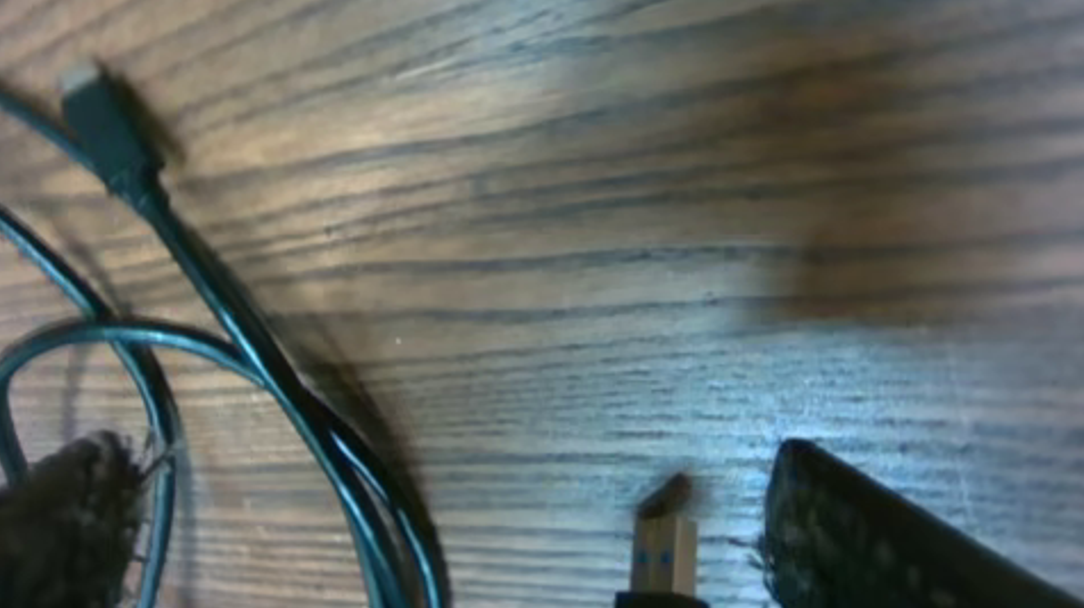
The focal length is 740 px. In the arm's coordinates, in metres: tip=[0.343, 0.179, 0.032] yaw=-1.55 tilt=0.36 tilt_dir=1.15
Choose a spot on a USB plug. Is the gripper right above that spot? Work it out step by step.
USB plug: pixel (657, 545)
Where the gripper would land: (537, 340)
Gap right in the picture ≈ 0.024 m
Gap up in the picture ≈ -0.032 m
Picture right, in the arm's axes = (cos(yaw), sin(yaw)) = (cos(-1.55), sin(-1.55)) = (0.021, -1.000)
Picture up, in the arm's axes = (-sin(yaw), cos(yaw)) = (1.000, 0.021)
Move = gap right × picture right + gap up × picture up = 0.024 × (0.021, -1.000) + (-0.032) × (1.000, 0.021) = (-0.031, -0.025) m
Goal = tip + move = (0.343, 0.179) + (-0.031, -0.025) = (0.312, 0.154) m
Length of the move = √((-0.031)² + (-0.025)²) = 0.040 m
Lined up (within 0.02 m)? 0.040 ≥ 0.02, so no
